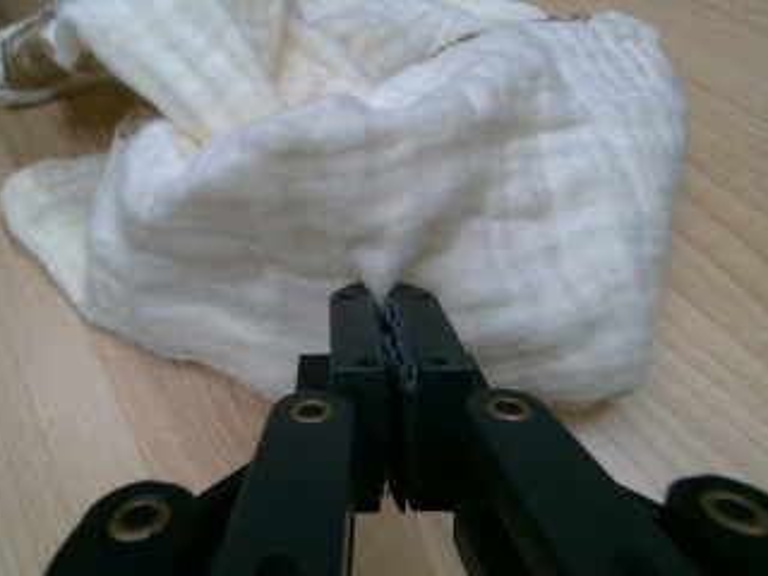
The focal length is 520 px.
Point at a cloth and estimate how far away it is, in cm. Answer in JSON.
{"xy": [426, 142], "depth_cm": 9.8}
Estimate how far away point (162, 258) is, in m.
0.124
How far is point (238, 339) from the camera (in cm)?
11.3
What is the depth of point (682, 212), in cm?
15.0
